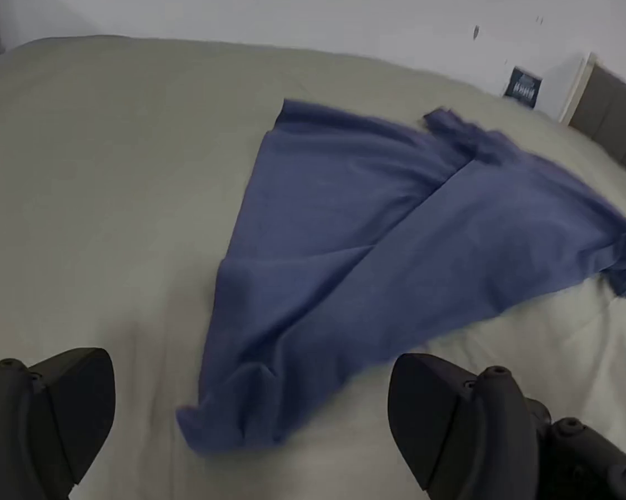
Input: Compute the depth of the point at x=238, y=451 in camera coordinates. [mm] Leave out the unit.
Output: 139
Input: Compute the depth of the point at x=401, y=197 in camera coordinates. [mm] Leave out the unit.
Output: 284
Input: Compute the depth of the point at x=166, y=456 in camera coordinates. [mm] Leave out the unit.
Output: 126
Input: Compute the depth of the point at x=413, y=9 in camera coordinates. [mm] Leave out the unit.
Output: 729
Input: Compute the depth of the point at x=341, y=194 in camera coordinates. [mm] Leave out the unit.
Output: 273
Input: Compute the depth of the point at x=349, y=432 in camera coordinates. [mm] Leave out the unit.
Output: 159
